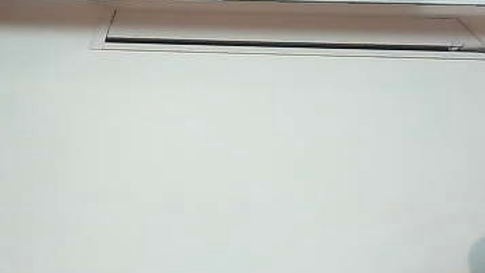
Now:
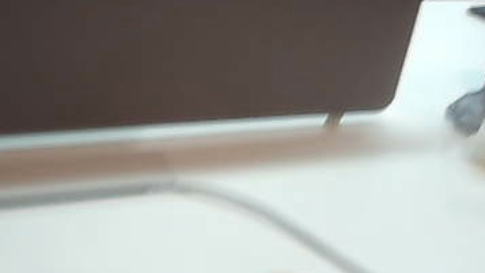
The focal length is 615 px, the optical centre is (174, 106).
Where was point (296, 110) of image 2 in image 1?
out of view
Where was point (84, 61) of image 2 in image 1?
out of view
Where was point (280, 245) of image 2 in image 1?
out of view
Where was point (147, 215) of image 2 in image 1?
[446, 70]
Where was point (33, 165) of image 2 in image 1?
[296, 15]
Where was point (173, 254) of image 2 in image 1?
out of view
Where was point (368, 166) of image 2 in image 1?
out of view
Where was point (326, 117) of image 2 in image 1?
out of view
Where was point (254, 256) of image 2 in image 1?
out of view
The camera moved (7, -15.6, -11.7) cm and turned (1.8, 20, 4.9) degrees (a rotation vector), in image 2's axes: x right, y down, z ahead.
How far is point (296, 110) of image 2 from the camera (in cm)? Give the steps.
In image 1: out of view, so can't triangulate
Depth by eye ~ 94.9 cm
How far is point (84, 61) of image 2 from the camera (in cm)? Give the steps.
In image 1: out of view, so can't triangulate
Depth by eye ~ 79.3 cm
